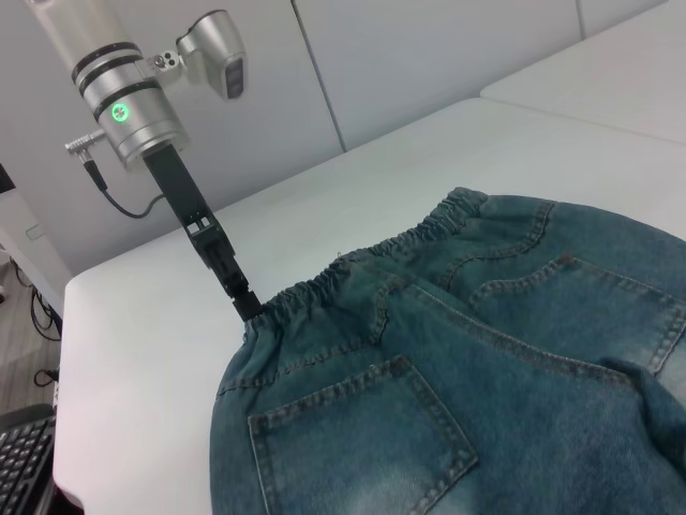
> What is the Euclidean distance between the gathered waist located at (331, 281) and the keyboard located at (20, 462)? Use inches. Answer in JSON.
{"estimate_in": 11.0}
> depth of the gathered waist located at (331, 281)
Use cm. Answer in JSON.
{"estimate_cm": 53.5}
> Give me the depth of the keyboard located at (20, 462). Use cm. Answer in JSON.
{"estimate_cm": 50.8}
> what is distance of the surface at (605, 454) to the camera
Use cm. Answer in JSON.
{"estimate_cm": 32.0}
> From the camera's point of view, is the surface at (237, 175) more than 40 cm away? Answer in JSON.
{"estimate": true}
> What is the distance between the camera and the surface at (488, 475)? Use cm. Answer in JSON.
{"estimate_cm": 34.0}
